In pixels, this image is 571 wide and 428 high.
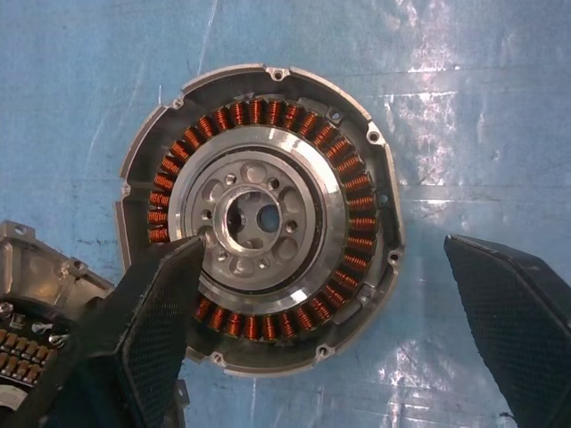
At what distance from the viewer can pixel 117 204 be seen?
0.120 m

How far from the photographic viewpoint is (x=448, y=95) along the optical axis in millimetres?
122

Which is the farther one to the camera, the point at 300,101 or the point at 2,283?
the point at 300,101

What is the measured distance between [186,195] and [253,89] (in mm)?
40

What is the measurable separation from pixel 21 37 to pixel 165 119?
119 millimetres

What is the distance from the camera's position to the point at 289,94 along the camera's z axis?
0.110 metres

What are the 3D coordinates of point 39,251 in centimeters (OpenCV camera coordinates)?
(-6.7, 0.9, 9.5)

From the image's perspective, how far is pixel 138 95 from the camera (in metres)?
0.154

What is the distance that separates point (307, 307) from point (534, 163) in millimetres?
91

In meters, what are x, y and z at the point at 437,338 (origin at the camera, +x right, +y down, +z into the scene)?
(0.055, 0.045, 0.128)

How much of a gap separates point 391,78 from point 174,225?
3.64 inches

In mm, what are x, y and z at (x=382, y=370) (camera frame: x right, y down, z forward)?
(36, 59, 133)

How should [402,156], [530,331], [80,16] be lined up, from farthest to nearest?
[80,16], [402,156], [530,331]

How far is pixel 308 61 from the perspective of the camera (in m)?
0.134

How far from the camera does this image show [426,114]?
0.124 m

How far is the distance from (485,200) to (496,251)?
0.050 metres

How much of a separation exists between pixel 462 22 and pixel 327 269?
97 mm

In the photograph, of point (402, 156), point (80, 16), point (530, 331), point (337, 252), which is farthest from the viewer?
point (80, 16)

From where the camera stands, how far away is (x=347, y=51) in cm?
13.0

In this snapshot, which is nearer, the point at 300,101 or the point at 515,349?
the point at 515,349

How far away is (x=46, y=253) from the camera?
0.317 ft

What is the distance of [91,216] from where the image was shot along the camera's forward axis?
16.3 cm

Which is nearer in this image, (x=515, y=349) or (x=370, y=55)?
(x=515, y=349)
